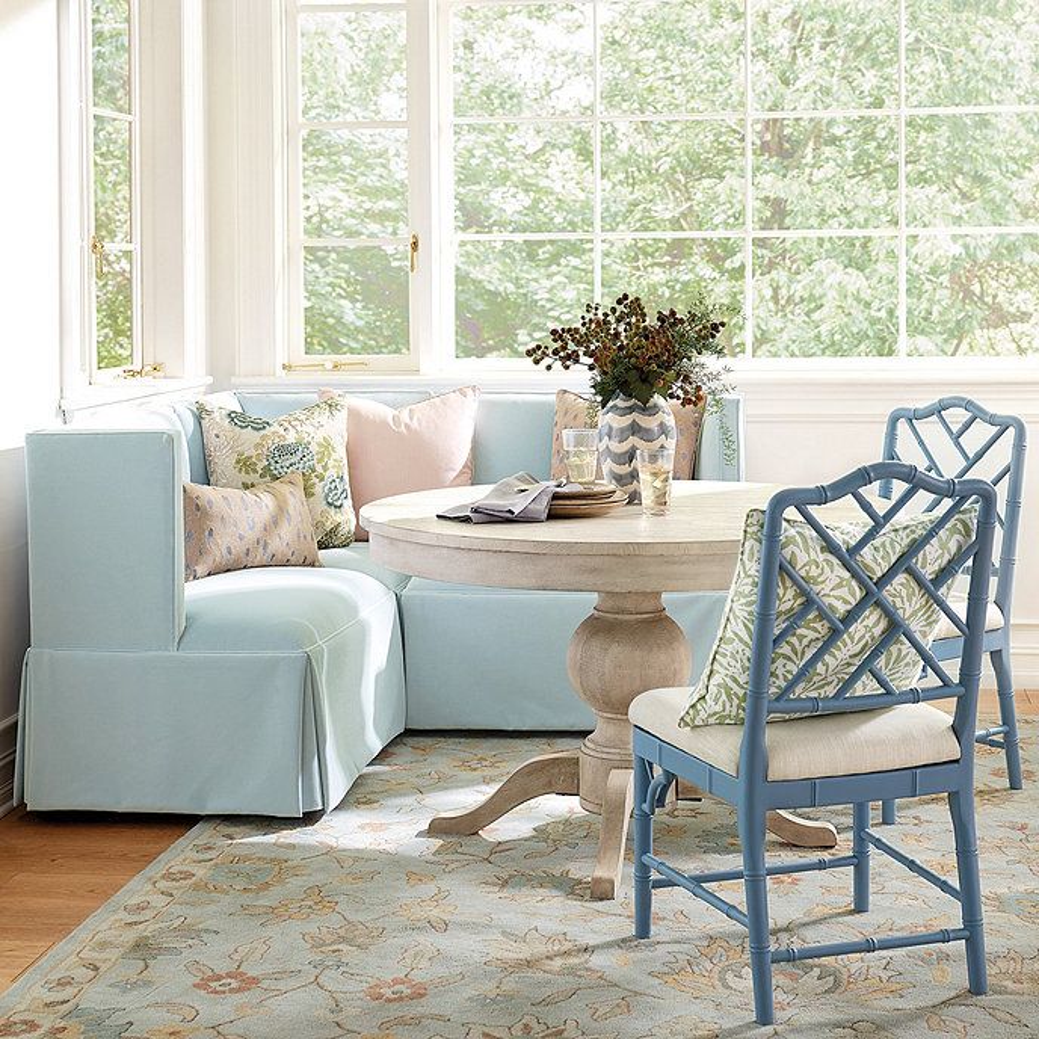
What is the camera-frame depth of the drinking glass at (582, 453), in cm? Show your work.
Edge pixels: (580, 428), (580, 484)
Real size across the view ~ 12.2 cm
Size in pixels = 484 - 428 = 56 px
Focal length ~ 1640 px
Distance = focal length * real size / size in pixels = 1640 * 12.2 / 56 = 357.3 cm
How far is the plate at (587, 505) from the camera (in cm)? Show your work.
Edge pixels: (549, 505), (626, 501)
Real size across the view ~ 15.6 cm
Size in pixels = sqrt((626 - 549)**2 + (505 - 501)**2) = 77 px
Distance = focal length * real size / size in pixels = 1640 * 15.6 / 77 = 332.3 cm
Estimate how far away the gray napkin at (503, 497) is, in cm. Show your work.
Edge pixels: (437, 513), (549, 510)
Real size across the view ~ 22.5 cm
Size in pixels = sqrt((549 - 437)**2 + (513 - 510)**2) = 112 px
Distance = focal length * real size / size in pixels = 1640 * 22.5 / 112 = 329.5 cm
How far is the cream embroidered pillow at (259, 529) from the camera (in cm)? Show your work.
Edge pixels: (184, 529), (314, 529)
Real size across the view ~ 33.7 cm
Size in pixels = 314 - 184 = 130 px
Distance = focal length * real size / size in pixels = 1640 * 33.7 / 130 = 425.1 cm
